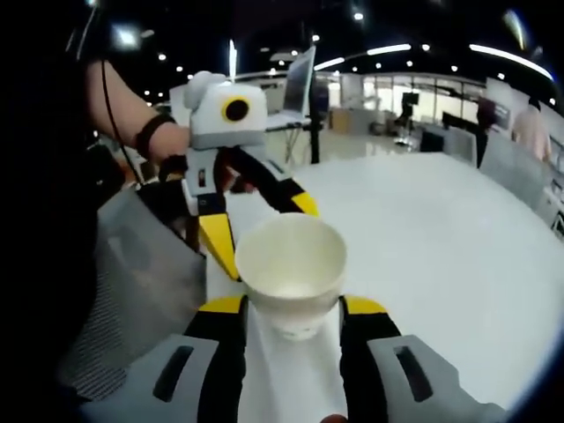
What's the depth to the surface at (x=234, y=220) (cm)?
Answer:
I'd estimate 37.1 centimetres.
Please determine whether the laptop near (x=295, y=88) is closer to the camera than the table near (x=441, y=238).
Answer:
no
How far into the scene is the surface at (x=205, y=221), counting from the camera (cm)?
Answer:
It's roughly 12.3 centimetres from the lens.
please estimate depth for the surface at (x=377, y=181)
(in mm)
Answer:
Close to 490 millimetres.
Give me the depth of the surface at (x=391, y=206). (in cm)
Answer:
Close to 37.7 centimetres.
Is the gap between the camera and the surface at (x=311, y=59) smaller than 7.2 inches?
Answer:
no
